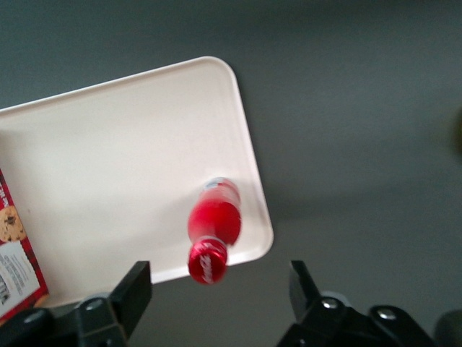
**Point to a bottle.**
(x=213, y=230)

